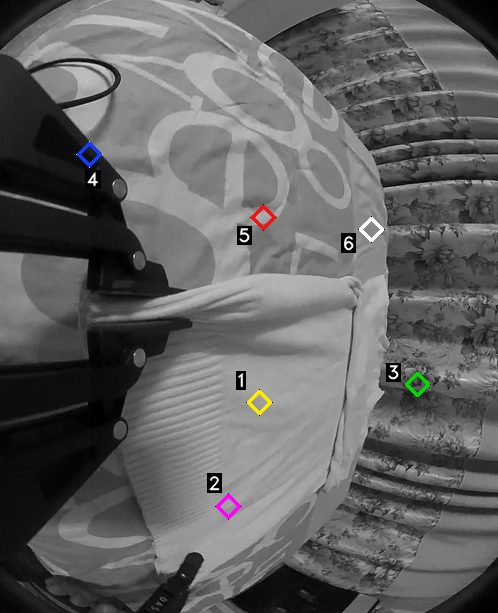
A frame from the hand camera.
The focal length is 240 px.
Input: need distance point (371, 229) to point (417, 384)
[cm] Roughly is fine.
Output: 47
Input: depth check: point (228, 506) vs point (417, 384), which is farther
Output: point (417, 384)
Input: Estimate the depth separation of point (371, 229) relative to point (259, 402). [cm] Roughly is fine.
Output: 21
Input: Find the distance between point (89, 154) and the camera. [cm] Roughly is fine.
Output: 5
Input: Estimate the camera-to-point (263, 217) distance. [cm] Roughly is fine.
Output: 20
